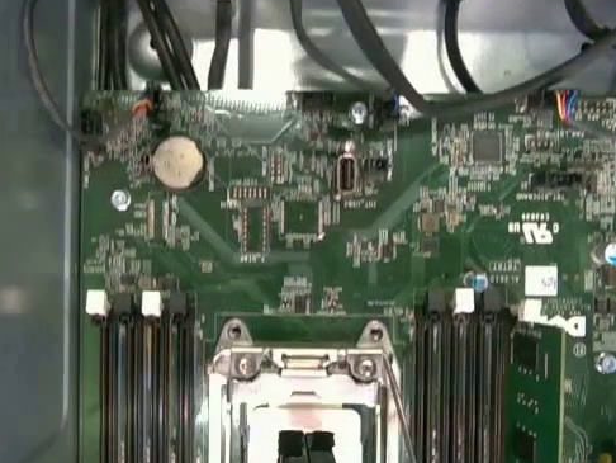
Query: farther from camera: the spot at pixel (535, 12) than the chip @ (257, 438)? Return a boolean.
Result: true
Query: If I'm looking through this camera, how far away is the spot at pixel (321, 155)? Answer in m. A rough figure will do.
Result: around 0.20 m
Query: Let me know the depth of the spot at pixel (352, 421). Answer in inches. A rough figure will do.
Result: around 7 in
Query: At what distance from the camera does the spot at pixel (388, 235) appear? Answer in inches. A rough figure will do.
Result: around 8 in
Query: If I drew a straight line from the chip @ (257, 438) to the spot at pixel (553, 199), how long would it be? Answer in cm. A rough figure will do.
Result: around 15 cm
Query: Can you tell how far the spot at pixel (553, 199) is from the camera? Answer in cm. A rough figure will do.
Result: around 21 cm
